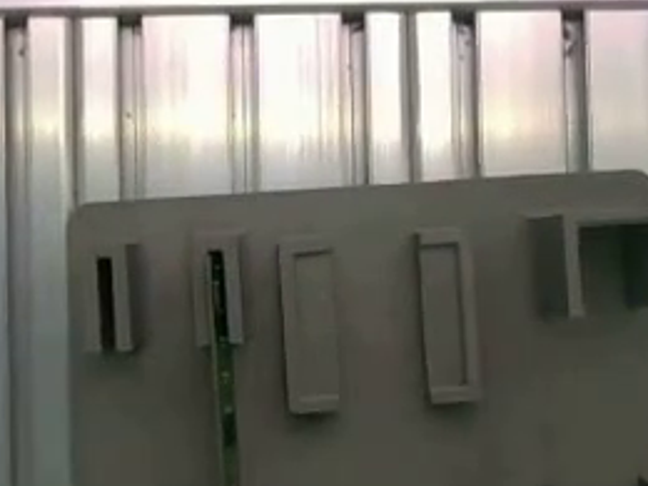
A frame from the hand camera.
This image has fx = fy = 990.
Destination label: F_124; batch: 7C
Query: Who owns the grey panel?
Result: Can't tell from the photo
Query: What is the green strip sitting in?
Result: A slot in the grey panel
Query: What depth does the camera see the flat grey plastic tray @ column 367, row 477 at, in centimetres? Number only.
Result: 34.3
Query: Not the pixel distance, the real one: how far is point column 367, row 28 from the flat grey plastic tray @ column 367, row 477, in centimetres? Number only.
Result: 15.8
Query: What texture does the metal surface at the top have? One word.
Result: Ridged
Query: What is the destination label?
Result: F_124
